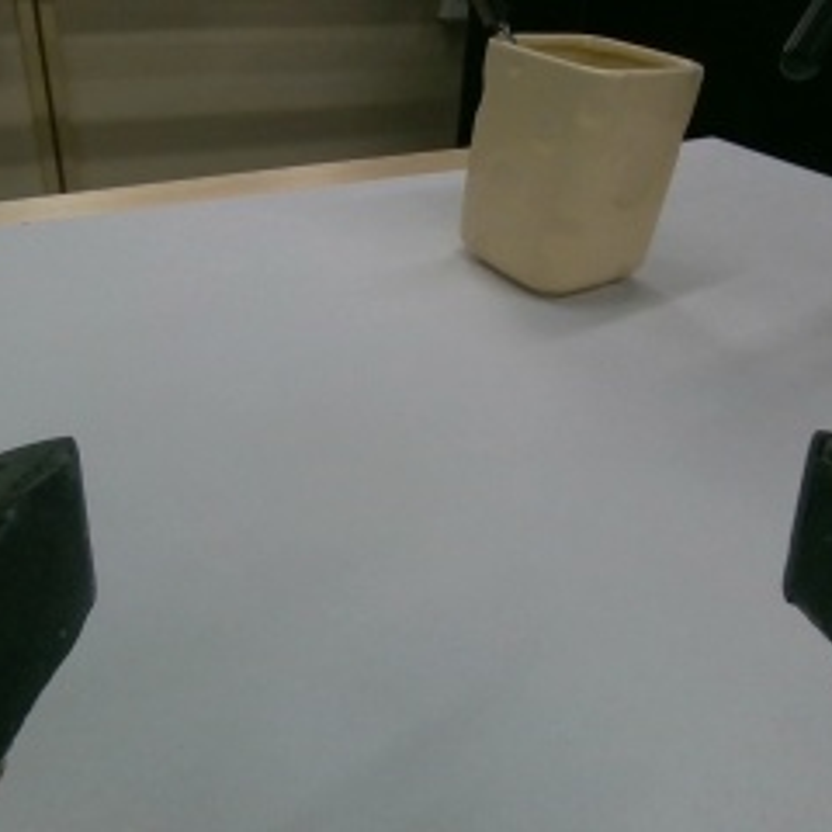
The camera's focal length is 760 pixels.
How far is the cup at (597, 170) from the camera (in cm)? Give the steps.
True span ≈ 9.6 cm
Opposite edges: (473, 143), (666, 186)
Apparent span = sqrt((666 - 473)^2 + (186 - 143)^2) = 198 px
Depth = focal length * true span / apparent span = 760 * 9.6 / 198 = 36.8 cm
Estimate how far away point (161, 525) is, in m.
0.23
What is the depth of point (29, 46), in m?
1.30
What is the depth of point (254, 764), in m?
0.17
